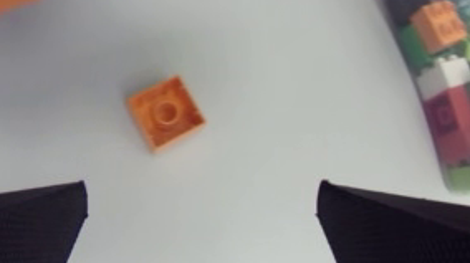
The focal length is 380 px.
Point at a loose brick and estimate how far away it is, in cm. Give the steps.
Position in the image: (167, 113)
Edge pixels: (150, 87), (178, 137)
Size in the image = √((178 - 150)² + (137 - 87)²) = 57 px
Physical size ≈ 3.2 cm
Distance from the camera = focal length × physical size / size in the image = 380 × 3.2 / 57 = 21.3 cm
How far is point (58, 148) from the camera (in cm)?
20.2
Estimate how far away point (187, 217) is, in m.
0.20
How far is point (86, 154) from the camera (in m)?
0.20
